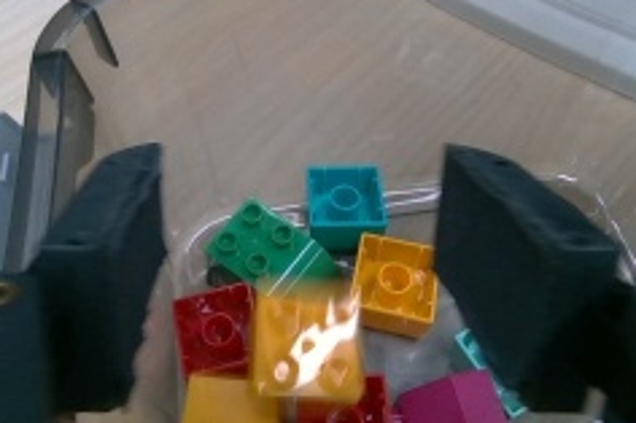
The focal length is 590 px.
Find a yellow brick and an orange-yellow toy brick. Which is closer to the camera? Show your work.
Yellow brick: pixel (305, 365), depth ≈ 18.5 cm
Orange-yellow toy brick: pixel (394, 278), depth ≈ 23.1 cm
Compare the depths: 18.5 < 23.1
Closer: yellow brick
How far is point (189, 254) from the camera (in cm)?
26.8
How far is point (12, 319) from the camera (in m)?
0.064
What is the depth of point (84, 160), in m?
0.164
